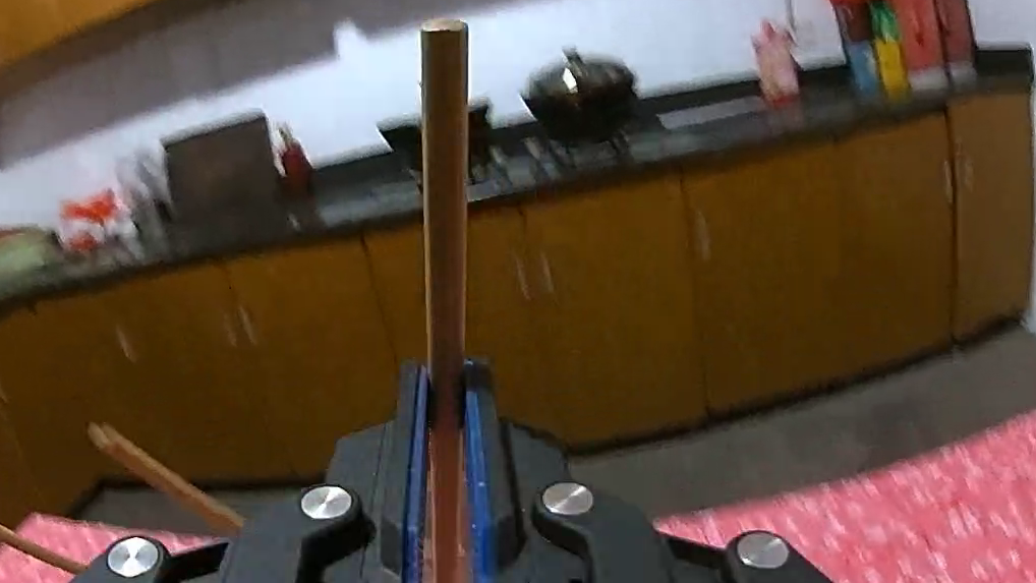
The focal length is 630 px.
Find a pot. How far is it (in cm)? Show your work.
Pixel: (580, 99)
Edge pixels: (543, 130), (625, 66)
Apparent span = √((625 - 543)² + (130 - 66)²) = 104 px
True span ≈ 28.0 cm
Distance from the camera = focal length × true span / apparent span = 630 × 28.0 / 104 = 169.6 cm
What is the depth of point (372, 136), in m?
2.005
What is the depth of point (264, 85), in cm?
202.2
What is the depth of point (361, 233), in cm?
147.7
